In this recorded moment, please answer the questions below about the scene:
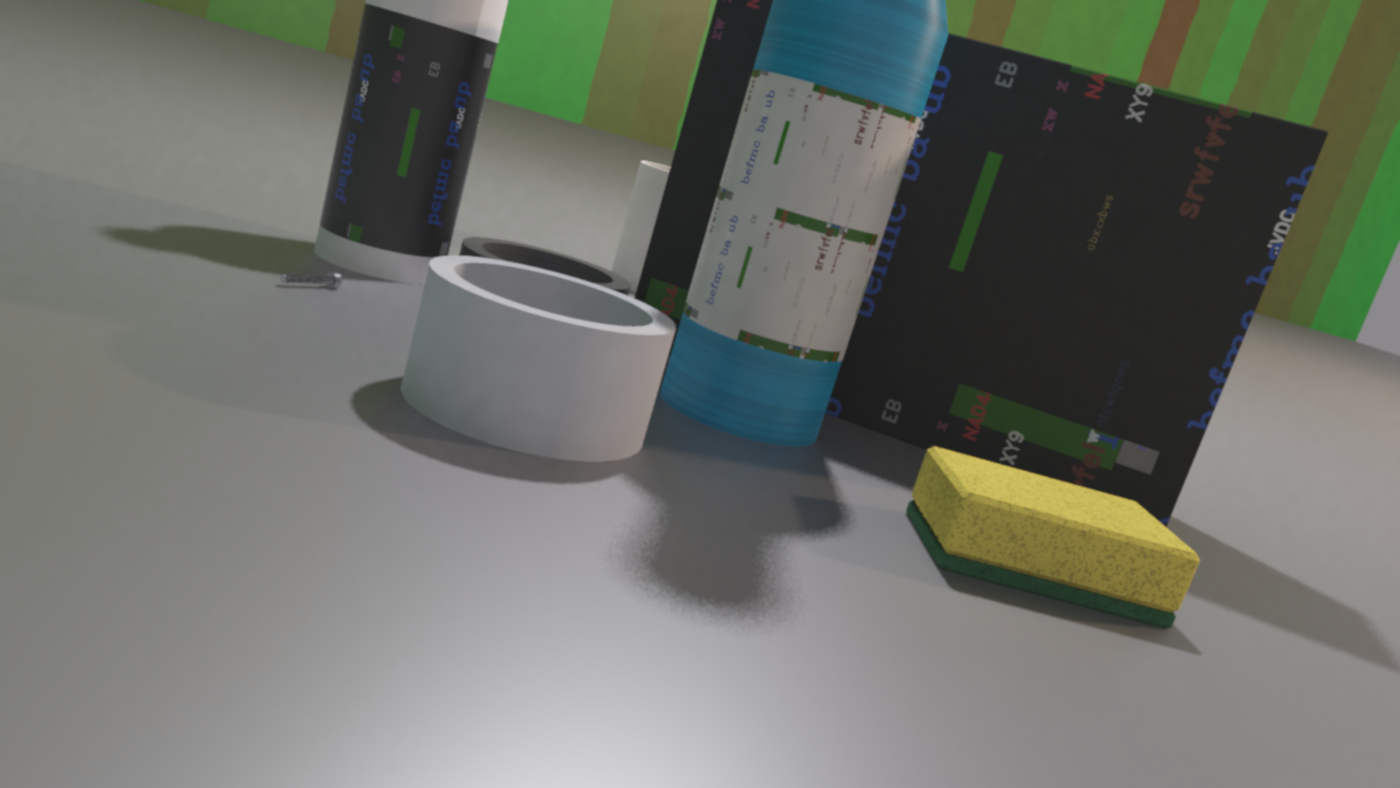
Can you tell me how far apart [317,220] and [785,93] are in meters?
0.356

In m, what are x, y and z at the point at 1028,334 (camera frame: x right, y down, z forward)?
(0.158, -0.029, 0.542)

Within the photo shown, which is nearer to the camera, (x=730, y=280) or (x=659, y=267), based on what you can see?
(x=730, y=280)

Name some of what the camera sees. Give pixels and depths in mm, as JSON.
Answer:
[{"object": "sponge", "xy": [1049, 538], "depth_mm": 392}]

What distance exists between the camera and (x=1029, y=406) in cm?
54.6

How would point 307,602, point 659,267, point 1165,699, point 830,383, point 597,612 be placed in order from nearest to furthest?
point 307,602 < point 597,612 < point 1165,699 < point 830,383 < point 659,267

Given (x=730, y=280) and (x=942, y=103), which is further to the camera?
(x=942, y=103)

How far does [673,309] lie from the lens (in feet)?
1.964

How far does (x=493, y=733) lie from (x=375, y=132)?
41.8 centimetres

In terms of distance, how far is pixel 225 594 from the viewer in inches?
9.57

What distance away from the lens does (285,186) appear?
0.780 meters

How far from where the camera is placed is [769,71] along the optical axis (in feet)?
1.538

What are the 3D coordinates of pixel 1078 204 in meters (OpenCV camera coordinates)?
(0.177, -0.089, 0.527)

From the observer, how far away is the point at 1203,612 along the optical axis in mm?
435

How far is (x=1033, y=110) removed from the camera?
528mm

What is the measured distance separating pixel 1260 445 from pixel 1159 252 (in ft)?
1.617

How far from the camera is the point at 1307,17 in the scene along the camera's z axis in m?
4.412

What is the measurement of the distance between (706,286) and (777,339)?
0.132ft
